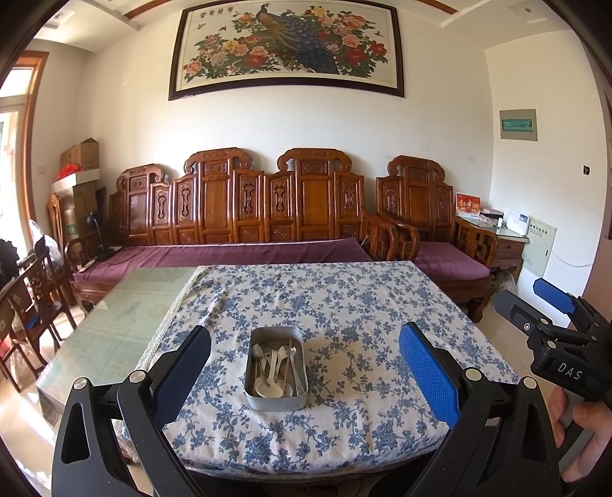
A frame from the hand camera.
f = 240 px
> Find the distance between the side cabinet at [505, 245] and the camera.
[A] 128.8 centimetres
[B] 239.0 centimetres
A
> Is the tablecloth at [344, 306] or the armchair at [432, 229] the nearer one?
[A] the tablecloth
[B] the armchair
A
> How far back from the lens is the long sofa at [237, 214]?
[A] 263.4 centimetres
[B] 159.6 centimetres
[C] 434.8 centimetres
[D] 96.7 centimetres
B
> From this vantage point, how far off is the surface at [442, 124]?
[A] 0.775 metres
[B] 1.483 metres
B
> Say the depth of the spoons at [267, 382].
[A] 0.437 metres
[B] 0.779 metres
A
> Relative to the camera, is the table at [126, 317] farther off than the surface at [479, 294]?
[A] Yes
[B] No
B
